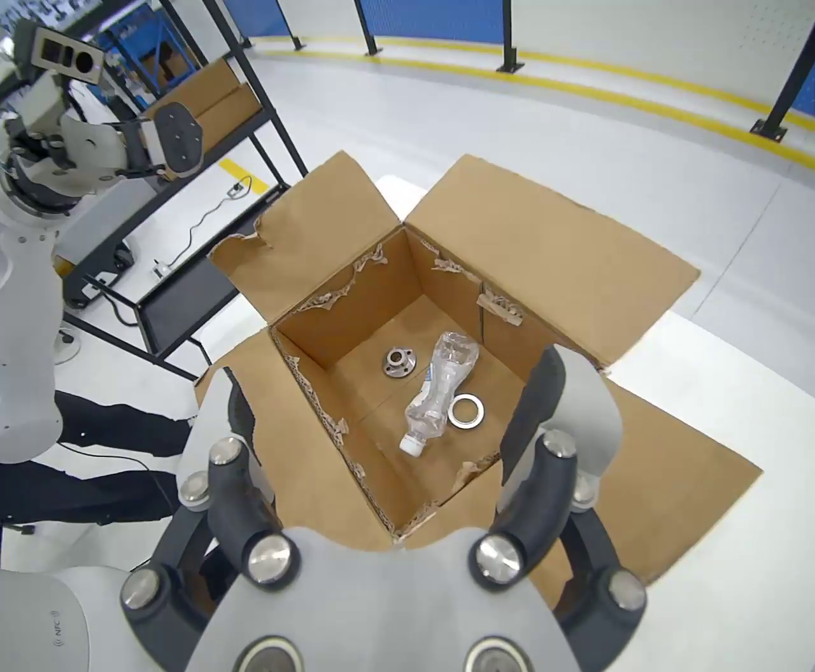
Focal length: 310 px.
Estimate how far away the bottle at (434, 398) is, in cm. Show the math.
Actual size ≈ 17.9 cm
Endpoints: (409, 454), (464, 335)
Size in the image = sqrt((464 - 409)^2 + (454 - 335)^2) = 131 px
Distance from the camera = focal length * actual size / size in the image = 310 * 17.9 / 131 = 42.4 cm
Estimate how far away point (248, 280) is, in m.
0.405
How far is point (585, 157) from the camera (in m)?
1.445
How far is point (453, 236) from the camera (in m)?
0.372
